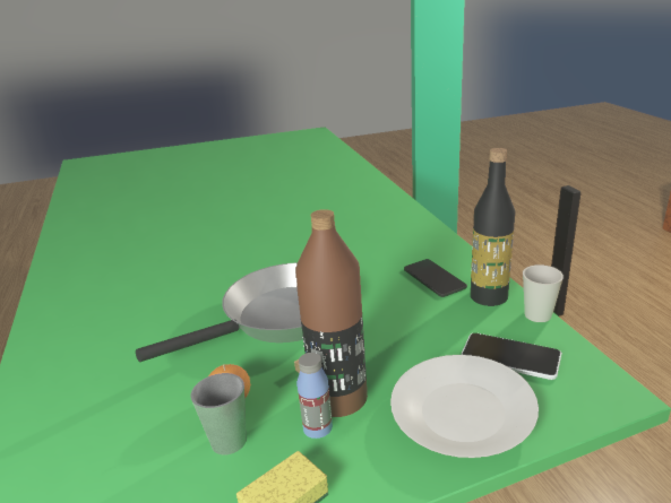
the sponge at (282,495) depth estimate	68.3 centimeters.
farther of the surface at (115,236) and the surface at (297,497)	The surface at (115,236).
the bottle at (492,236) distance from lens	99.9 centimeters.
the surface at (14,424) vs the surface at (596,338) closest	The surface at (14,424).
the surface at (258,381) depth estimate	93.1 centimeters.
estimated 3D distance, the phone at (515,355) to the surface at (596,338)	174.1 centimeters.
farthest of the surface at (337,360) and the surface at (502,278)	The surface at (502,278).
